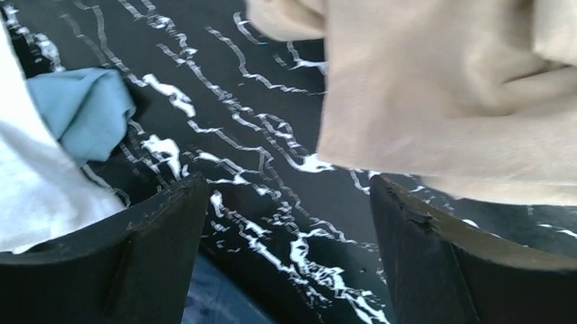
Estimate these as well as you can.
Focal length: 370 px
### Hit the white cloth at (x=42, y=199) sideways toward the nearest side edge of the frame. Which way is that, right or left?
left

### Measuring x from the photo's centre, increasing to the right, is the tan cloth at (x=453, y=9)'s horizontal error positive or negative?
positive

